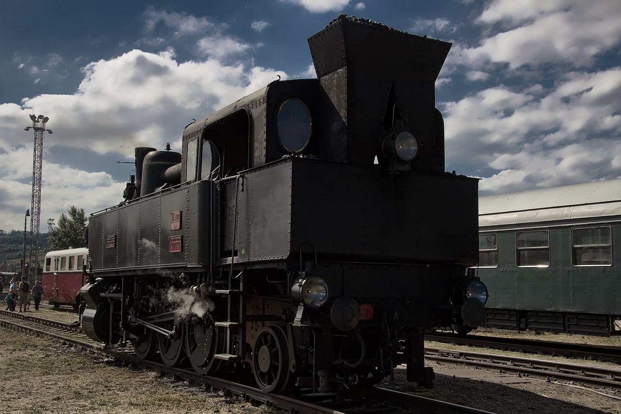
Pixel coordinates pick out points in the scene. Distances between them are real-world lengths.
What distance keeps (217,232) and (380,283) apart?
231 centimetres

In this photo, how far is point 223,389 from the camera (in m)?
7.71

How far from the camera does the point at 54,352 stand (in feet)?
41.1

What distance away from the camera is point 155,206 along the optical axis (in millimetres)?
9367

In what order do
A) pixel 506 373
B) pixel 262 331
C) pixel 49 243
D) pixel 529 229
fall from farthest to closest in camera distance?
pixel 49 243
pixel 529 229
pixel 506 373
pixel 262 331

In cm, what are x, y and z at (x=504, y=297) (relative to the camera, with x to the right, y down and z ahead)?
(481, 223, 1462)

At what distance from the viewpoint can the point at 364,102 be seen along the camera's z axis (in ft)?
23.1

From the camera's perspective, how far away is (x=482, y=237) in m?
15.4

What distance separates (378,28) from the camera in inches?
278

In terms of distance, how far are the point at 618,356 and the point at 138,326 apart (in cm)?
890

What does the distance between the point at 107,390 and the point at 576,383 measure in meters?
6.76

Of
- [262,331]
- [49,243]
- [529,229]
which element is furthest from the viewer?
[49,243]

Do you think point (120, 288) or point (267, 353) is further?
point (120, 288)

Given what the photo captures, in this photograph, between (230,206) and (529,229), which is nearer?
(230,206)

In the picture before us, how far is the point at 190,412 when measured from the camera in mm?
6766

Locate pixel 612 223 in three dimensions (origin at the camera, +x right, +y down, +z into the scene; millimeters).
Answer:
(6269, 353, 12289)

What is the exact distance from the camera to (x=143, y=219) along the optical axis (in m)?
9.77

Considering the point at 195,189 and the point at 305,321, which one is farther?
the point at 195,189

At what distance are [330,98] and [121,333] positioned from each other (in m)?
6.79

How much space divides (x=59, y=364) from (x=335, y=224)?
22.6 ft

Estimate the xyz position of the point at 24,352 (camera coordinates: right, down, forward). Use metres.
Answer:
(-6.07, 3.09, 12.53)

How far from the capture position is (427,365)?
10305 mm

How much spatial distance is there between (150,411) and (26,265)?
3500 centimetres
